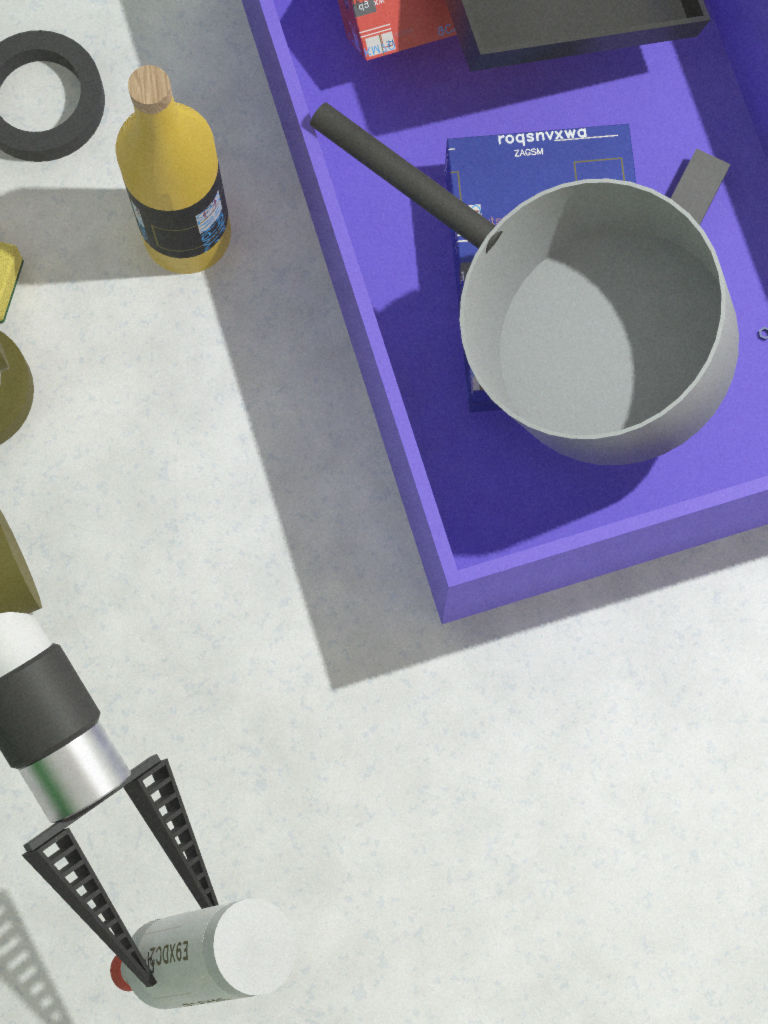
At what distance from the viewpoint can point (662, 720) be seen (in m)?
1.672

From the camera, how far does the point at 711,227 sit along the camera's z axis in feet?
5.776

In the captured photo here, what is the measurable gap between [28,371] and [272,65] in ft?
1.058

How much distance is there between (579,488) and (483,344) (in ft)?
0.570

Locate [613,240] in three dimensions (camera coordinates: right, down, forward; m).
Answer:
(0.184, -0.218, 1.650)

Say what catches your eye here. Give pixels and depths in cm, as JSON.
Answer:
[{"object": "bottle", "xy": [211, 955], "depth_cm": 135.5}]

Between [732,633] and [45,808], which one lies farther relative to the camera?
[732,633]

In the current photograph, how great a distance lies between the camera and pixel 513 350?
165.7cm

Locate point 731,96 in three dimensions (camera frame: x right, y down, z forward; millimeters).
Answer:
(302, -361, 1786)

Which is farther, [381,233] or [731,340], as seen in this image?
[381,233]

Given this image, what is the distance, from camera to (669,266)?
163.3 centimetres

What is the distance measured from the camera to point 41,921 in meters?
1.636

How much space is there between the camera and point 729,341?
1.547m

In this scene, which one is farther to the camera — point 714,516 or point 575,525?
point 575,525

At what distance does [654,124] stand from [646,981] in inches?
28.48

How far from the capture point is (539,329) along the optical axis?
1.654m

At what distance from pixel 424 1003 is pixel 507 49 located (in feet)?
2.472

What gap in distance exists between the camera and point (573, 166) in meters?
1.700
